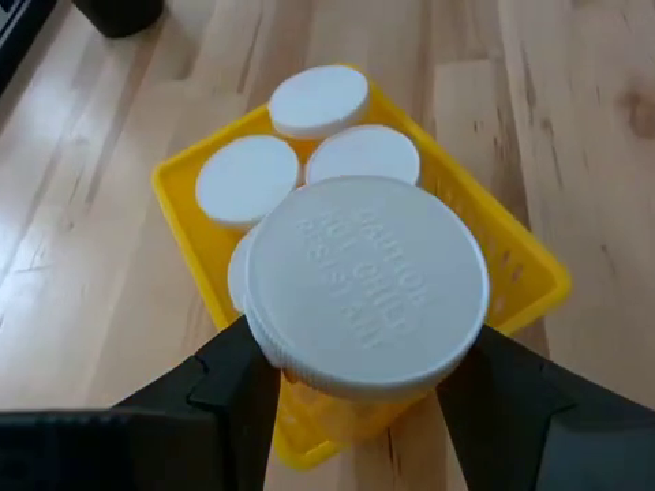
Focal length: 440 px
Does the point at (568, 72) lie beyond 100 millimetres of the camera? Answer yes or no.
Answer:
yes
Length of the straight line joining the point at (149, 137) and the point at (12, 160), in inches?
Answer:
~4.5 inches
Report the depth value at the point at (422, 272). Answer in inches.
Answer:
Looks like 3.2 inches.
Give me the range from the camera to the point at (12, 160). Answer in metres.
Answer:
It's 0.330 metres away.
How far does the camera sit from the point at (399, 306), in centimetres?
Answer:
It's about 7.8 centimetres away.
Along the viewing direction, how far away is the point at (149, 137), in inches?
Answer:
12.3 inches from the camera.
